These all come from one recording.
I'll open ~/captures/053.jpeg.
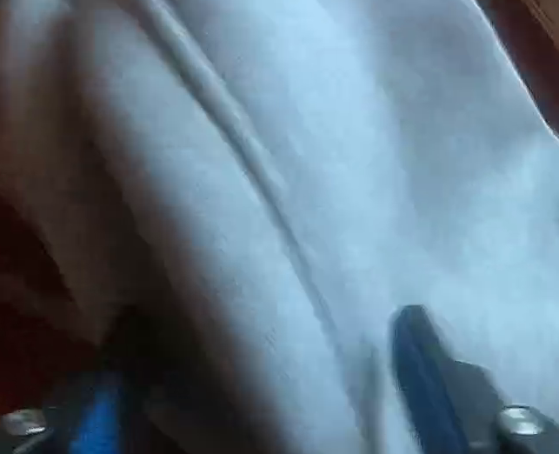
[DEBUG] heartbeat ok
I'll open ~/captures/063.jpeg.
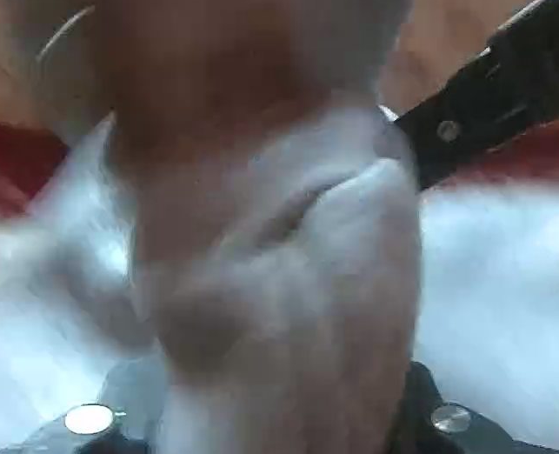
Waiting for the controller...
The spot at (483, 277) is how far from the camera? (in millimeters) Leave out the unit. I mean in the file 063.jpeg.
225
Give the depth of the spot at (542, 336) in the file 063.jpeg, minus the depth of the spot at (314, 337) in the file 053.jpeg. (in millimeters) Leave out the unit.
94
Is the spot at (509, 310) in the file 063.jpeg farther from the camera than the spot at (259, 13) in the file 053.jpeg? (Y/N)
Y
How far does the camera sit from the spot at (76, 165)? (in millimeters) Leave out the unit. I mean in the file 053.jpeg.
118
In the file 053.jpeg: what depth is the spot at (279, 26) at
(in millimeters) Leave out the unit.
114
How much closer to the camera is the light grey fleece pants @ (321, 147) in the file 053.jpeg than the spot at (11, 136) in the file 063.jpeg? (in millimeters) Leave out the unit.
388
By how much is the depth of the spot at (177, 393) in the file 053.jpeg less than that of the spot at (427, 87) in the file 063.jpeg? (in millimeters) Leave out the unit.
339
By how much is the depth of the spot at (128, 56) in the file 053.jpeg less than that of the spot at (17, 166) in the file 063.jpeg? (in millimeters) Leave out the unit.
397
